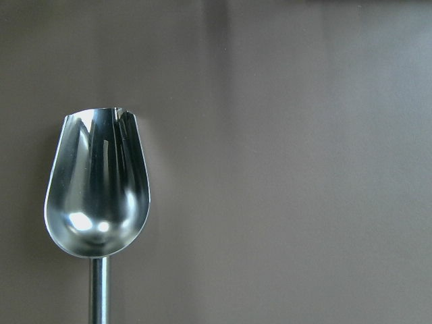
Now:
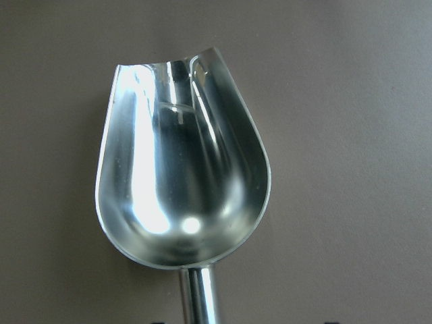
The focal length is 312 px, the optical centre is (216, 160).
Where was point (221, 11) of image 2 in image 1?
[147, 74]
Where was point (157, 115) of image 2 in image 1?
[91, 148]
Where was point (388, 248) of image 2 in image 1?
[225, 251]
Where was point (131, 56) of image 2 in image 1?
[80, 98]
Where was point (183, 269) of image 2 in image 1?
[91, 258]
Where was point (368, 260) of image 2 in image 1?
[212, 257]
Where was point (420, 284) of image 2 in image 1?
[239, 274]
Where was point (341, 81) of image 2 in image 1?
[220, 141]
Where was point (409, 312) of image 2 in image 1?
[229, 289]
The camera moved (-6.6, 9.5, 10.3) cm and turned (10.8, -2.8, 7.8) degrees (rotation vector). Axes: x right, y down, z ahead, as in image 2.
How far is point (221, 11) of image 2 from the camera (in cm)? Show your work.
Match in image 1: (147, 74)
Lens distortion: small
Without the rotation = (147, 74) rotated by (-10.8, 2.8, -7.8) degrees = (158, 144)
Shift in y = 144 - 11 = 133 px
Pixels from centre = 144 - 160 = -16 px
Depth = (focal length * move down - pixels from centre * move ahead) / shift = (312 * 9.5 - (-16) * 10.3) / 133 = (2964 - (-164.8)) / 133 = 3128.8 / 133 = 23.5 cm
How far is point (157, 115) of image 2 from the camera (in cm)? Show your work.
Match in image 1: (91, 148)
Lens distortion: small
Without the rotation = (91, 148) rotated by (-10.8, 2.8, -7.8) degrees = (110, 223)
Shift in y = 223 - 115 = 108 px
Pixels from centre = 223 - 160 = 63 px
Depth = (focal length * move down - pixels from centre * move ahead) / shift = (312 * 9.5 - 63 * 10.3) / 108 = (2964 - 648.9) / 108 = 2315.1 / 108 = 21.4 cm
